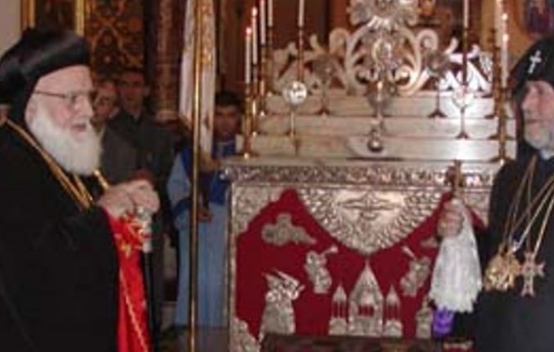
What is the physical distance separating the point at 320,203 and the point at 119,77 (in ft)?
12.3

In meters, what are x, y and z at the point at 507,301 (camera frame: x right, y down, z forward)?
(0.67, 0.36, 3.96)

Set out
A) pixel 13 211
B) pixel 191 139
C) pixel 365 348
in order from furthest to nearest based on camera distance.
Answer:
pixel 191 139, pixel 365 348, pixel 13 211

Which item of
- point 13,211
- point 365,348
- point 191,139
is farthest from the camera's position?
point 191,139

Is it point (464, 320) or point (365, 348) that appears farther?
point (365, 348)

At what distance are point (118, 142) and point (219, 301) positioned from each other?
5.79 feet

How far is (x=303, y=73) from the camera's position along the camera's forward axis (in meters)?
7.39

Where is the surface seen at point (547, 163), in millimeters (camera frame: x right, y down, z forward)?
(798, -37, 4029)

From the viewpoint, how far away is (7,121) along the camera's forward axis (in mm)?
4133

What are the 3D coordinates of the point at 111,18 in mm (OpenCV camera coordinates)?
(-1357, -1294, 11236)

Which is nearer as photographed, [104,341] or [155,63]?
[104,341]

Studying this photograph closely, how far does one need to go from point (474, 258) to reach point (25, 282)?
53.9 inches

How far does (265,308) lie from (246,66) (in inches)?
51.4

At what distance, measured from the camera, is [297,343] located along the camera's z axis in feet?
21.3

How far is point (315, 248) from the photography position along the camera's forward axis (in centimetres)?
699

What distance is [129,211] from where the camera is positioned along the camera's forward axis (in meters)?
4.14

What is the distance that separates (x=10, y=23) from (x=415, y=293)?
264 cm

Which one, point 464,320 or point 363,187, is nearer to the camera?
point 464,320

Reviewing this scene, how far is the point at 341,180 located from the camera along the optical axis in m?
6.92

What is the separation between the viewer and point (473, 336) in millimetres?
4217

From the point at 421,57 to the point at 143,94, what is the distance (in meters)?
2.41

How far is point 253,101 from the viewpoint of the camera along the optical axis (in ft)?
23.7

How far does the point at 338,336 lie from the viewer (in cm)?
670
